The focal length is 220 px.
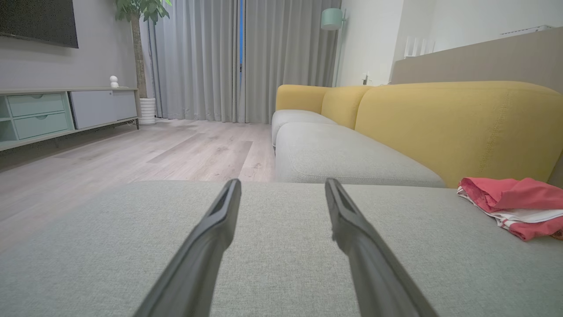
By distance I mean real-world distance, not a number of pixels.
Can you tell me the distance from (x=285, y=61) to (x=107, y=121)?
8.512ft

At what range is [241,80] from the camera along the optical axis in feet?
11.58

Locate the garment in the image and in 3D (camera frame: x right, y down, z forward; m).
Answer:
(514, 204), at (0.410, 0.066, 0.357)

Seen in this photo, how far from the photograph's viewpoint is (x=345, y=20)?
3087mm

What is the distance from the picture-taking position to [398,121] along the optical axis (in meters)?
1.11

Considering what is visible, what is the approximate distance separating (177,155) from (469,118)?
1875 millimetres

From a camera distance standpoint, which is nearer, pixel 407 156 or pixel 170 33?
pixel 407 156

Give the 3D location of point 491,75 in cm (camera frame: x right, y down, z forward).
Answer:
(94.0, -41.3, 91.3)

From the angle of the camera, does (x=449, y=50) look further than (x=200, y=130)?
No

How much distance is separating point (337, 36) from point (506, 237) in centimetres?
380.6

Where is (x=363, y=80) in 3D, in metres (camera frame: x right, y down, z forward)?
(0.900, -0.967, 2.356)

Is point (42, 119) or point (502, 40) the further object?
point (42, 119)

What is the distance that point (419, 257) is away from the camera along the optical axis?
0.28 metres

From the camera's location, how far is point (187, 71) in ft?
11.33

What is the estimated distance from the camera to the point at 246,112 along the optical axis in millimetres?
3694

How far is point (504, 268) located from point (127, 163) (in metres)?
1.93

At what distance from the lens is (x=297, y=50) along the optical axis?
3421 millimetres

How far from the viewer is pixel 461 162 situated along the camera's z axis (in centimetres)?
71.8
